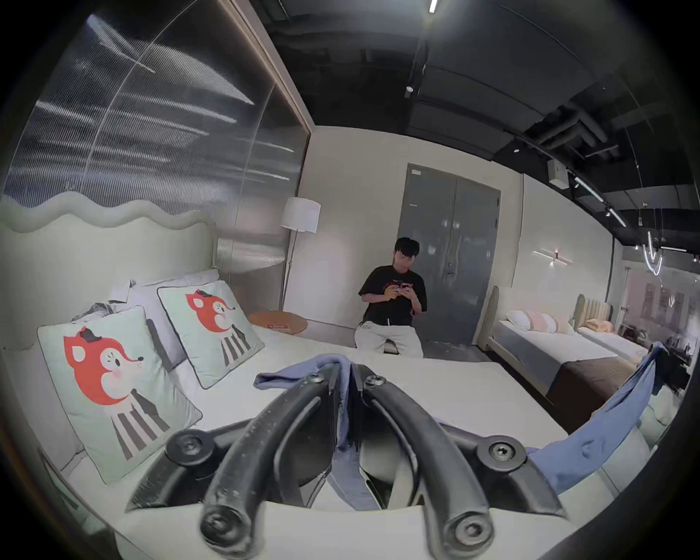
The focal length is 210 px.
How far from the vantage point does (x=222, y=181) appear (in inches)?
45.71

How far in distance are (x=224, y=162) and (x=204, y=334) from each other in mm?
1171

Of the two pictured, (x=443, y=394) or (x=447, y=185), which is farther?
(x=447, y=185)

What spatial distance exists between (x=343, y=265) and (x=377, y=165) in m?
1.425

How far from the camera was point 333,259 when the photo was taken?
2.646 meters

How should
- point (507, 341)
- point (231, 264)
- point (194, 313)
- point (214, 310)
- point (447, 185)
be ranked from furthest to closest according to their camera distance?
point (447, 185) > point (507, 341) > point (231, 264) > point (214, 310) > point (194, 313)

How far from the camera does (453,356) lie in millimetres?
2341

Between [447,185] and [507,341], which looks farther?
[447,185]

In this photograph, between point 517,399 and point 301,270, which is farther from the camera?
point 301,270

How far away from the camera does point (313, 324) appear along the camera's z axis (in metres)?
2.628

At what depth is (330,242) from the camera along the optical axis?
8.617ft

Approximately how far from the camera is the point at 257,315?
1635mm

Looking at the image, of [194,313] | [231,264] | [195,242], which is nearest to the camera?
[194,313]

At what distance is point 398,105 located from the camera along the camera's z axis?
227.9cm

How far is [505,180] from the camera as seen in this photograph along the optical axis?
230.6 centimetres

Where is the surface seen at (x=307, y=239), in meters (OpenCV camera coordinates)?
(-0.567, -0.531, 2.640)

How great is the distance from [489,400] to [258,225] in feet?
7.103

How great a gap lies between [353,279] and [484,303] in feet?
6.391

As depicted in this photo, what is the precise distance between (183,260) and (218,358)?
0.624 m

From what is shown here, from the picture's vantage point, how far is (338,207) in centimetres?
257.4

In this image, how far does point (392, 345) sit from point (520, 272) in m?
2.594

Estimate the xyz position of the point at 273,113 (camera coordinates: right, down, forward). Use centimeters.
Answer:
(-73.7, -159.8, 147.6)

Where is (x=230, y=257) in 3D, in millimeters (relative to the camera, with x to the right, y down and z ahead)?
(-945, -174, 1463)
